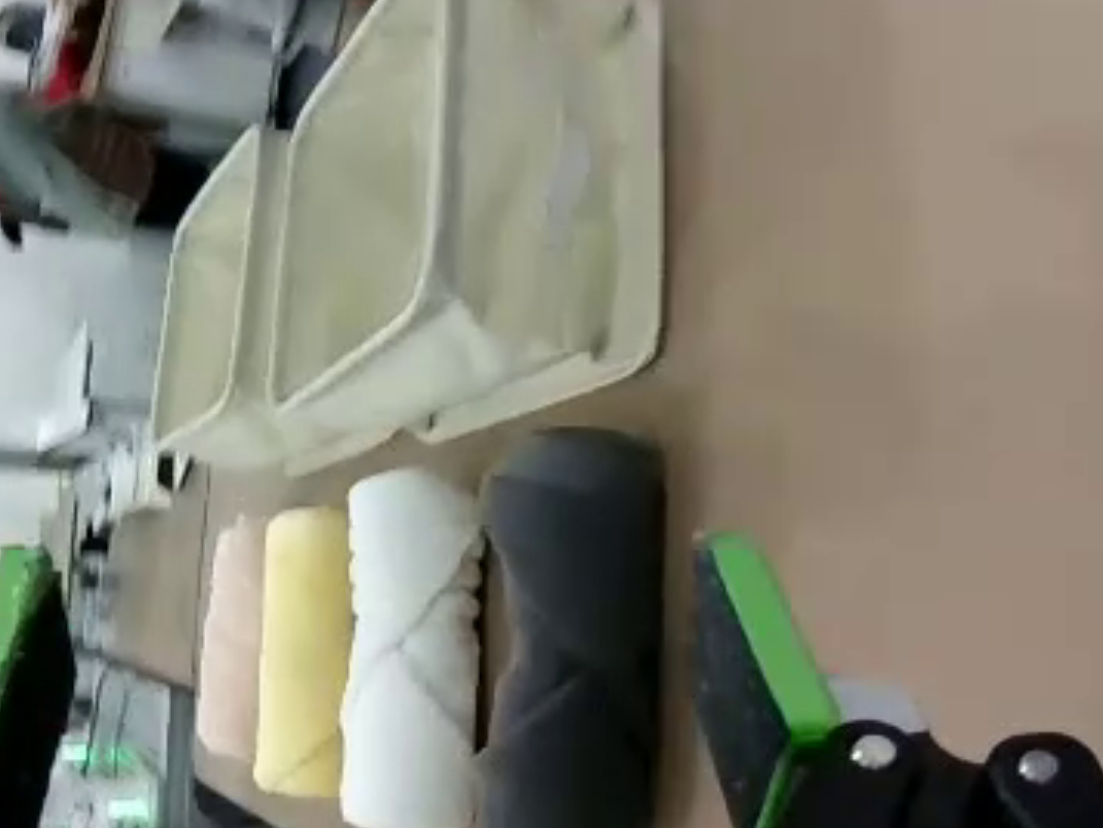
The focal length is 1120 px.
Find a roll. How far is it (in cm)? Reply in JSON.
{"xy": [412, 523], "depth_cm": 63.5}
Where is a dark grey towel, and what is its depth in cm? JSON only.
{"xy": [576, 498], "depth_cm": 49.6}
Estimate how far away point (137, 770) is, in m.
2.131
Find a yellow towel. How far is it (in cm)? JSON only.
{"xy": [310, 610], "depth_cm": 79.0}
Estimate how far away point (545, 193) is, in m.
0.540
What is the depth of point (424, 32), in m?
0.657
